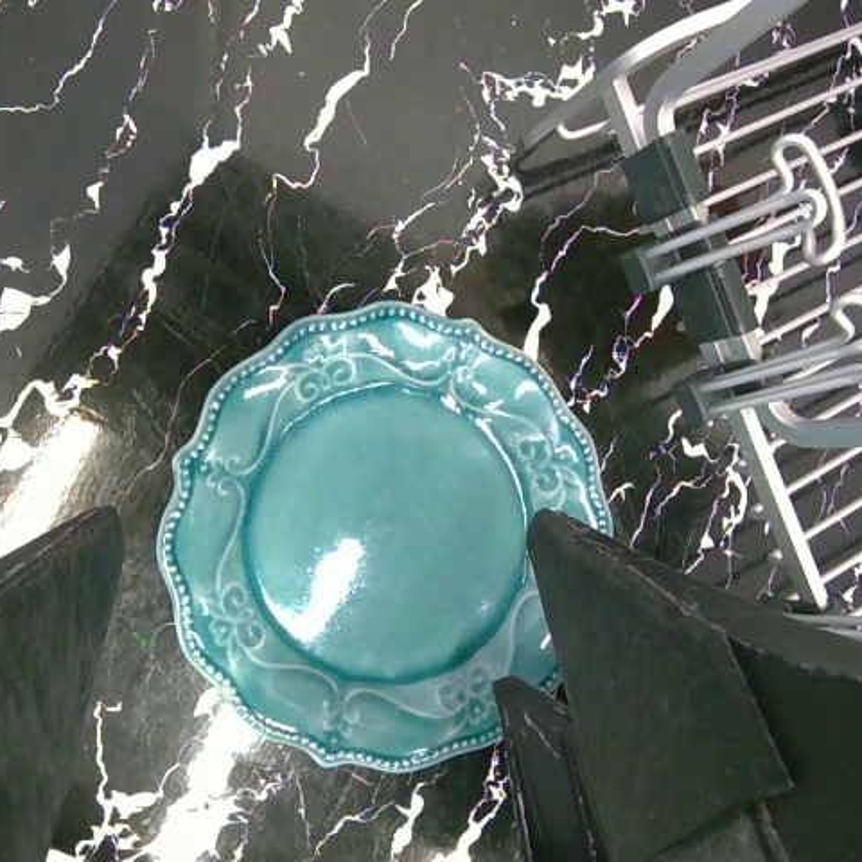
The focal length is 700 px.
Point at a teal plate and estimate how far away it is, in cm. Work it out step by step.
Location: (367, 467)
Endpoints: (305, 748), (451, 321)
Span in the image = sqrt((451 - 305)^2 + (748 - 321)^2) = 451 px
Physical span: about 19.8 cm
Distance from the camera = focal length * physical span / span in the image = 700 * 19.8 / 451 = 30.7 cm
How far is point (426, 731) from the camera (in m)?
0.314
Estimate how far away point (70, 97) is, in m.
0.306
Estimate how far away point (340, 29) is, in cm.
33.4
